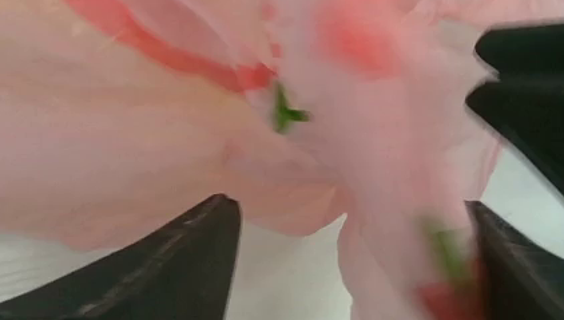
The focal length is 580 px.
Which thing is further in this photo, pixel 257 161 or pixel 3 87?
pixel 257 161

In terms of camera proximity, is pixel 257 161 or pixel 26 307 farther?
pixel 257 161

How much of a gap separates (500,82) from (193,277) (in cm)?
12.3

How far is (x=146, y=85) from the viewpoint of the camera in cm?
28.6

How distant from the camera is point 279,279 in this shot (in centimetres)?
33.9

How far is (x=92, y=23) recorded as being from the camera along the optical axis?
0.269 m

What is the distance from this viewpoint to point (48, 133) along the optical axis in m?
0.264

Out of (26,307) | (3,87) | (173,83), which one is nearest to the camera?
(26,307)

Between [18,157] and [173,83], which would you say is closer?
[18,157]

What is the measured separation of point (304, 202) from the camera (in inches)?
13.29

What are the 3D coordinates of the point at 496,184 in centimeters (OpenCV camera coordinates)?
(17.3, 2.0, 44.9)

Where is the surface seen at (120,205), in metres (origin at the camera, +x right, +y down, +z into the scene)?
(-0.073, 0.021, 0.281)

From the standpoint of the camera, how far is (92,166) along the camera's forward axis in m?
0.272

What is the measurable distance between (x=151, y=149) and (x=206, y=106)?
0.034m

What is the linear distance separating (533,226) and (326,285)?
0.229 meters

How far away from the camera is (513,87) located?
18.4 centimetres

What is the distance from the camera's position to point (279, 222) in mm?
335

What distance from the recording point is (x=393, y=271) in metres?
0.123

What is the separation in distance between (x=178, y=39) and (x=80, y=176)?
0.248 ft

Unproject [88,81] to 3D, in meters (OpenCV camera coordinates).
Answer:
(-0.085, -0.036, 0.272)

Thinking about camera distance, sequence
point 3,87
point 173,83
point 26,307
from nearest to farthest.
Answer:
point 26,307, point 3,87, point 173,83

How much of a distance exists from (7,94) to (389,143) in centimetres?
19.0

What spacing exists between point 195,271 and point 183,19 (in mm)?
178
